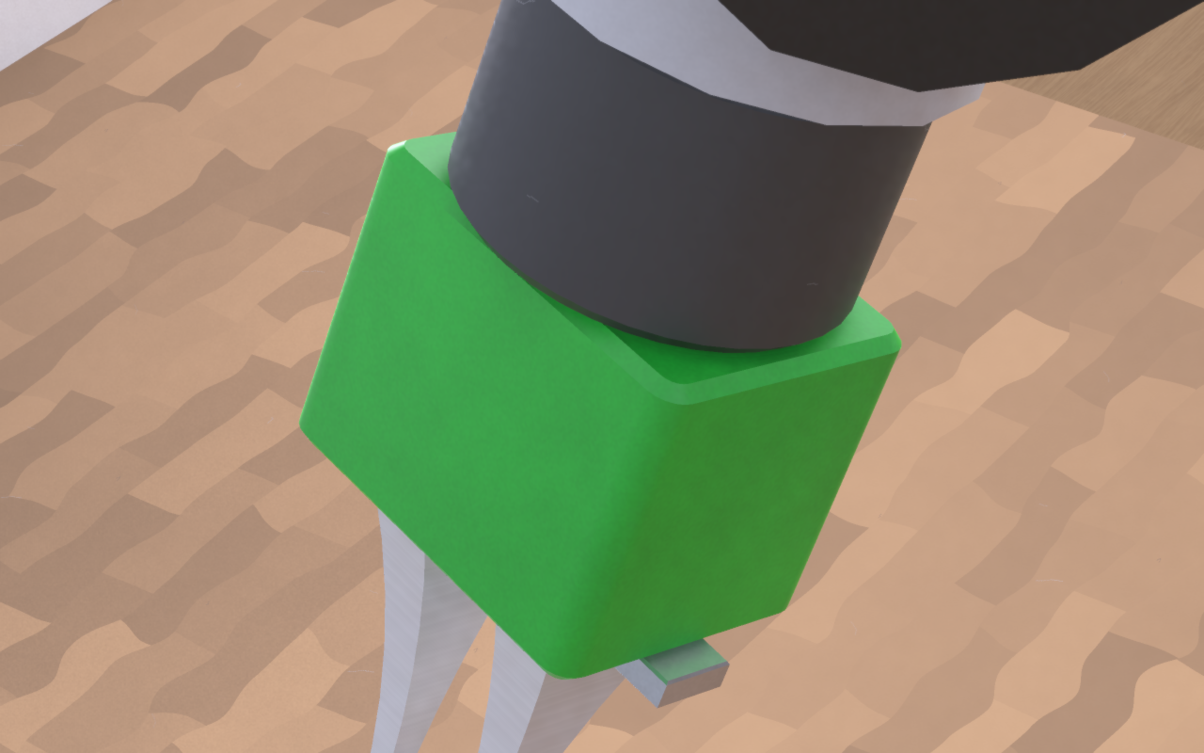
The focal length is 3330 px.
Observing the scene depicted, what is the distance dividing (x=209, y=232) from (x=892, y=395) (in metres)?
0.285

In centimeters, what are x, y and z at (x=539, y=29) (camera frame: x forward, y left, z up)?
(51.2, 1.0, 5.3)

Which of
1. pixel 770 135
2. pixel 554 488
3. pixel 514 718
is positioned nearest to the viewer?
pixel 770 135

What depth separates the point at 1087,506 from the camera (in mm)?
1141

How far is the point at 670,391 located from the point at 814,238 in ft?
0.107

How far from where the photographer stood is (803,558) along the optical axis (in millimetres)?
573

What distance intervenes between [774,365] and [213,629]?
0.611 m

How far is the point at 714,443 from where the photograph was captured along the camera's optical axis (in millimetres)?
529

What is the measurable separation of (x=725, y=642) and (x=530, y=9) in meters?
0.601

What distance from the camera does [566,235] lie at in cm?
51.7

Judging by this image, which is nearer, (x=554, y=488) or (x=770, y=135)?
(x=770, y=135)

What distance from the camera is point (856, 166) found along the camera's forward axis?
512mm

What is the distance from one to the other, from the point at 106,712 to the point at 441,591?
0.513 meters

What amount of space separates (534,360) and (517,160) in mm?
34

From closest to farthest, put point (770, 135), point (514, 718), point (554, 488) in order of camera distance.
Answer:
point (770, 135) < point (554, 488) < point (514, 718)

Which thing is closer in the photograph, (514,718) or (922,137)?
(922,137)

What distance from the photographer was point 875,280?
1253 millimetres

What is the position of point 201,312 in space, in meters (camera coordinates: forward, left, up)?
(1.260, 0.151, 0.024)

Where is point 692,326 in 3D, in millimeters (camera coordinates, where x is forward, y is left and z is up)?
(520, -14, 8)

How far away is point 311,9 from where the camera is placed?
143.3 centimetres

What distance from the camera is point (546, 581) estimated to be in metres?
0.540

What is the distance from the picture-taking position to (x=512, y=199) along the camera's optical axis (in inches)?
20.53
